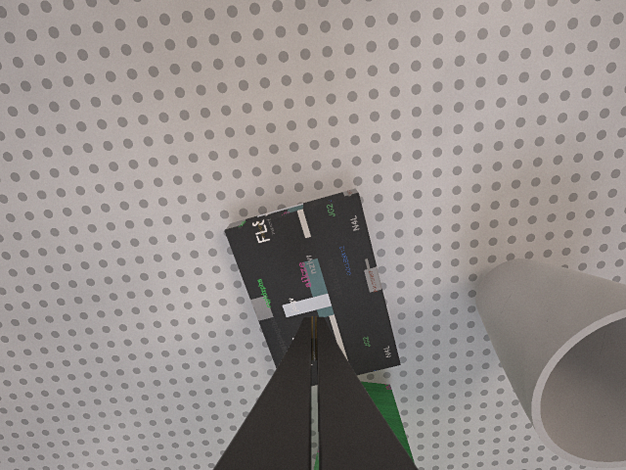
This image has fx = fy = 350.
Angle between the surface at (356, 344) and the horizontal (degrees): 0
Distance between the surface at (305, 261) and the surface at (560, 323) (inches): 4
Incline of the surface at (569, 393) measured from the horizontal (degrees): 79
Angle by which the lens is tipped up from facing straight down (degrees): 18
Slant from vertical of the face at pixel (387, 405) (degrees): 0
